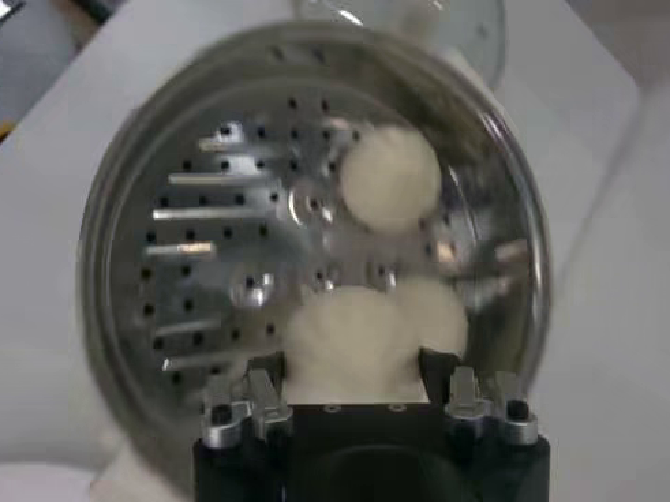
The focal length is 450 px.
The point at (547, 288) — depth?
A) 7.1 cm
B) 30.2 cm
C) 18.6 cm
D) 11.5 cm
B) 30.2 cm
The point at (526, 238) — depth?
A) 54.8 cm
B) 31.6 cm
B) 31.6 cm
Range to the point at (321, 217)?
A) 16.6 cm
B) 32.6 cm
B) 32.6 cm
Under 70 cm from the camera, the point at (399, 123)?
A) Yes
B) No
A) Yes
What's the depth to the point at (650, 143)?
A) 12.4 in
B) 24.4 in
B) 24.4 in
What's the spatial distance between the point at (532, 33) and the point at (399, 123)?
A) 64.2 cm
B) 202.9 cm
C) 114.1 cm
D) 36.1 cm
D) 36.1 cm
